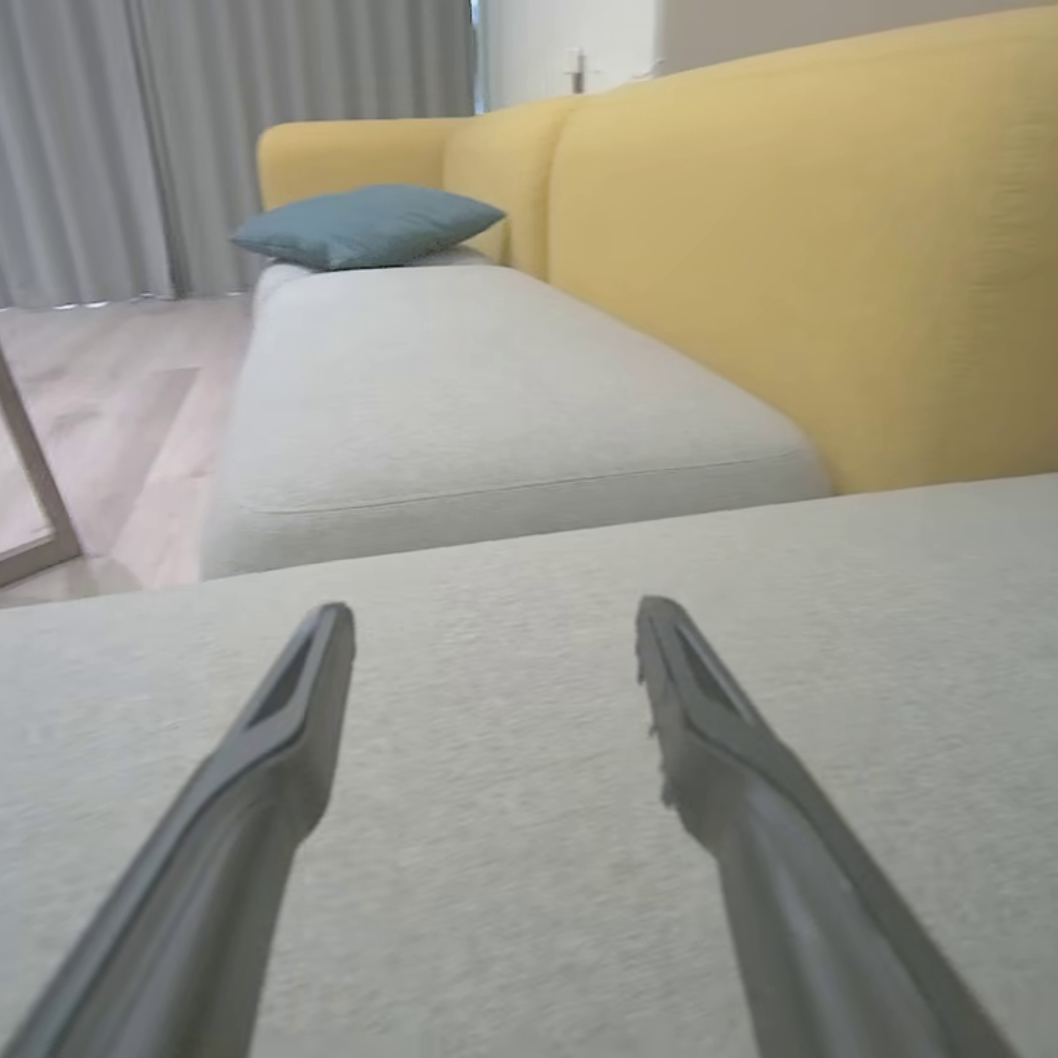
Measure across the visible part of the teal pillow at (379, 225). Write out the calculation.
Actual span ≈ 63.5 cm
Edge pixels: (234, 235), (502, 217)
Apparent span = √((502 − 234)² + (235 − 217)²) = 269 px
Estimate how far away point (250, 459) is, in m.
0.624
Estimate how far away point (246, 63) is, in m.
3.016
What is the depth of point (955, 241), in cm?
54.5
